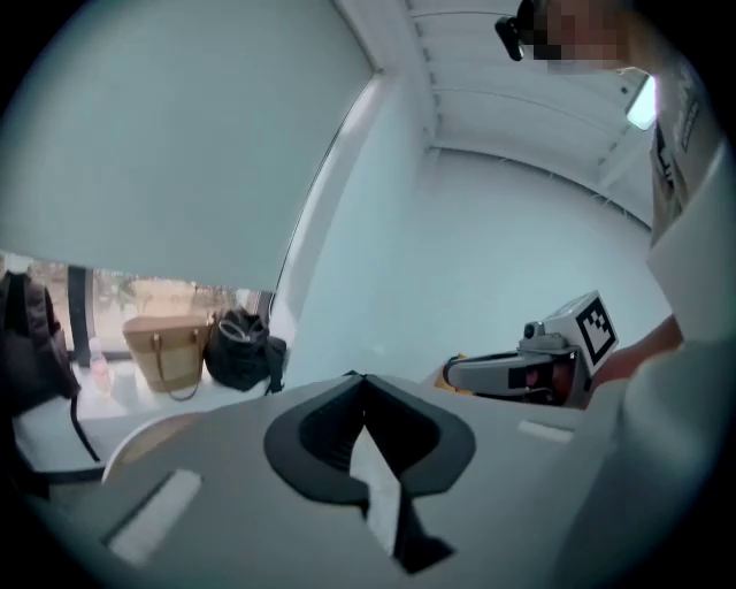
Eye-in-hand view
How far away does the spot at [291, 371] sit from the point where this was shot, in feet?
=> ~2.8 feet
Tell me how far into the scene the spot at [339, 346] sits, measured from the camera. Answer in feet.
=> ~4.2 feet
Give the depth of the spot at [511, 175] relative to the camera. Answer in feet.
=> ~4.1 feet
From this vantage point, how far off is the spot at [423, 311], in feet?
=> ~5.0 feet
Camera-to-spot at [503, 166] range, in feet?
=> ~4.1 feet
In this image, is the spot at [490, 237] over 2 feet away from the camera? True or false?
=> true
